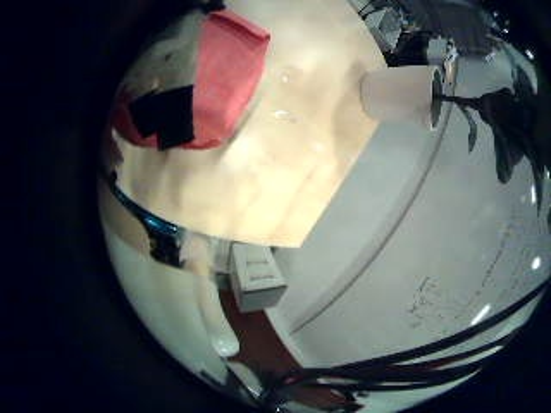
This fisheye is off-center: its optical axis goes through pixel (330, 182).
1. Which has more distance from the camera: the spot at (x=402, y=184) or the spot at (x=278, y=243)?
the spot at (x=402, y=184)
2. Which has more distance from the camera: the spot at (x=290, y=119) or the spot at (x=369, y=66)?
the spot at (x=369, y=66)
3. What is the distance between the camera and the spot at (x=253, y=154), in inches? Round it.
10 in
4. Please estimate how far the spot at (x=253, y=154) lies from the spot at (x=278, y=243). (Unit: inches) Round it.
12 in
